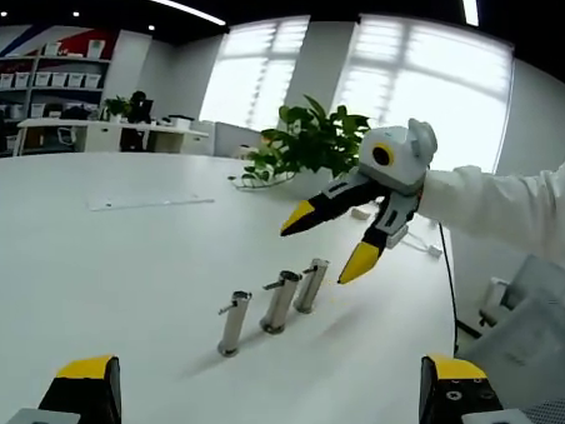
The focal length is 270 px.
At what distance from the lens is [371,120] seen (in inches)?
98.79

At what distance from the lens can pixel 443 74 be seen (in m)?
1.989

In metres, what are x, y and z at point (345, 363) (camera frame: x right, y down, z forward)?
(0.067, 0.152, 0.231)

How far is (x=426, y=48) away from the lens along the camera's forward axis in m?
2.039

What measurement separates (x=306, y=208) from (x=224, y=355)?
0.583 ft

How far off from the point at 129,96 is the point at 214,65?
2.091m

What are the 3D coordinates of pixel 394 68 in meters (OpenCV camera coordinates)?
(1.185, -1.541, 2.297)

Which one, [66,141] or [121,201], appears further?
[66,141]

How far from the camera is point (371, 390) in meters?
0.199

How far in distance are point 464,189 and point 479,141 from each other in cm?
230.9

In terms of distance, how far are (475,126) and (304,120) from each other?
202.9cm

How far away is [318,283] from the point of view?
29.3cm

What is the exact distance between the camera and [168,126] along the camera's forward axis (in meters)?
3.343

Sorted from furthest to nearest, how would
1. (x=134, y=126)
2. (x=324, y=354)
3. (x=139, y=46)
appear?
(x=139, y=46)
(x=134, y=126)
(x=324, y=354)

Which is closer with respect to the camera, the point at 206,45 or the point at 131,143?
the point at 131,143

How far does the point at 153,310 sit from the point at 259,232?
30.2 cm

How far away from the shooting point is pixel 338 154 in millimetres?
852

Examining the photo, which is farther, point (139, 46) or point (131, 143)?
point (139, 46)

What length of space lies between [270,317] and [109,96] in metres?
5.921

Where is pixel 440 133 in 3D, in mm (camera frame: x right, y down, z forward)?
(1491, -782, 2087)

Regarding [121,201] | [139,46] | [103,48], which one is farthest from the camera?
[139,46]

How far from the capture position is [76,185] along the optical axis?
0.458 metres

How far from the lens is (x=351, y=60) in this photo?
8.476 ft
